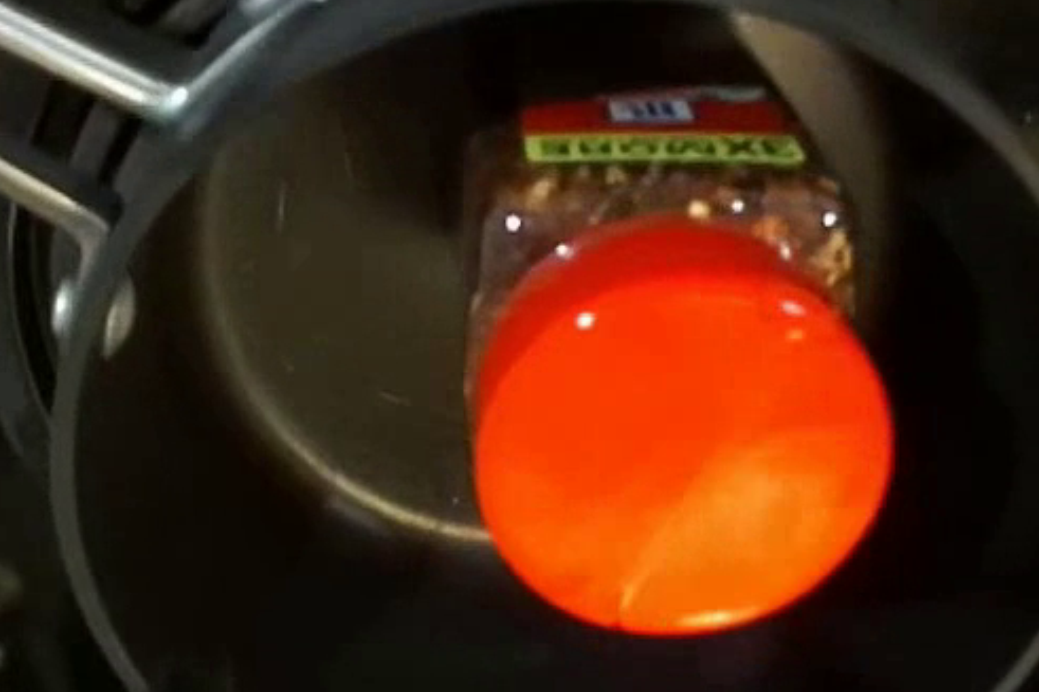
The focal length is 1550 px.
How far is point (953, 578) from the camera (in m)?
0.306
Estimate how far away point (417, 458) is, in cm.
38.3
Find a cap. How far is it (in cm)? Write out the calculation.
Pixel: (676, 381)
Edges: (475, 426), (889, 426)
Size in the image = 889 - 475 = 414 px
Real size ≈ 5.3 cm
Depth = focal length · real size / size in the image = 1550 · 5.3 / 414 = 19.8 cm
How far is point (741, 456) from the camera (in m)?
0.202
